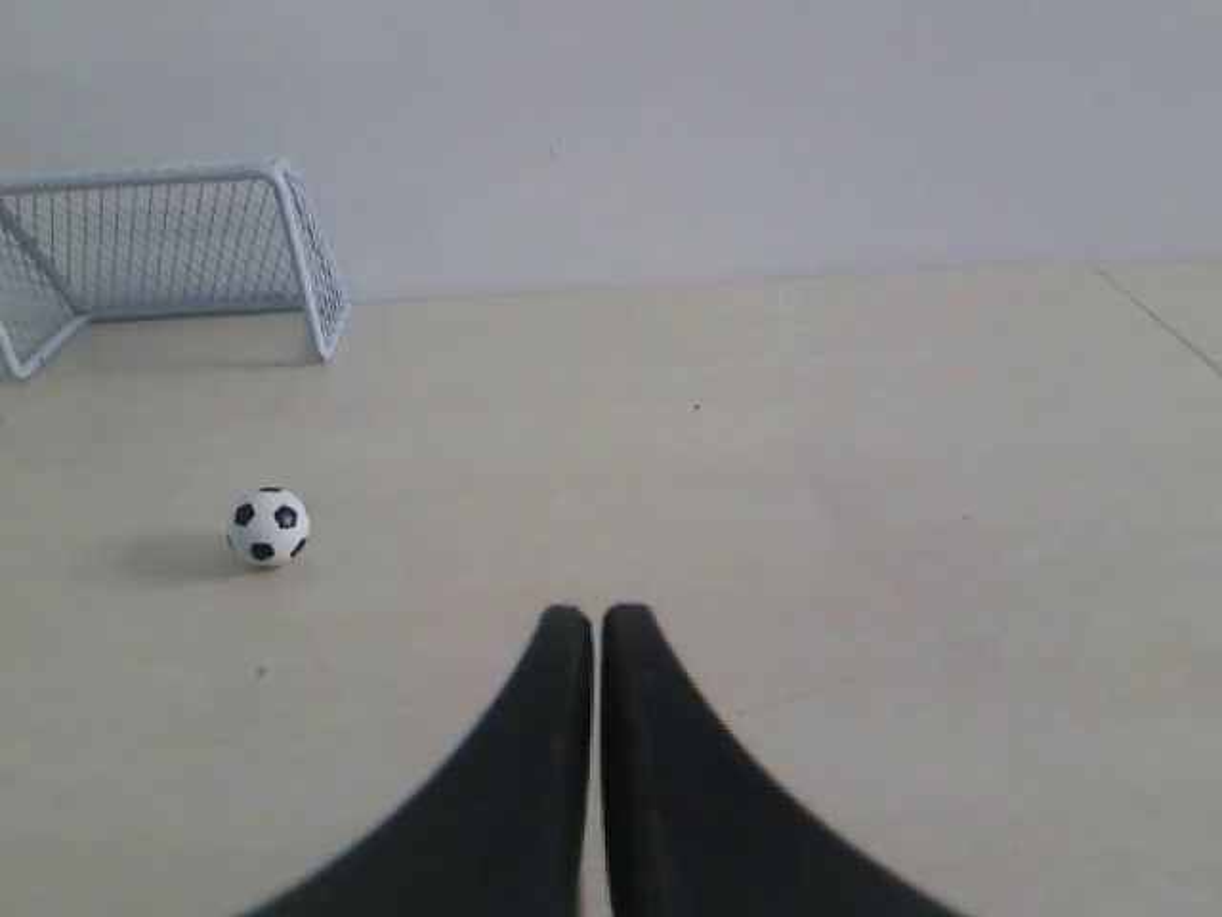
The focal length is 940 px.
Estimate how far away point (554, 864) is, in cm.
6.4
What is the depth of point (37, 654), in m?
0.401
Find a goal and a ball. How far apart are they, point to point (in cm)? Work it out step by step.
Goal: at (188, 239), depth ≈ 65.1 cm
Ball: at (270, 520), depth ≈ 42.2 cm
Difference in the image plane ≈ 21.7 cm
Depth difference = 65.1 − 42.2 = 22.9 cm
Distance = √(difference in the image plane² + depth difference²) = √(21.7² + 22.9²) = 31.5 cm
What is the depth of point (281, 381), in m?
0.598
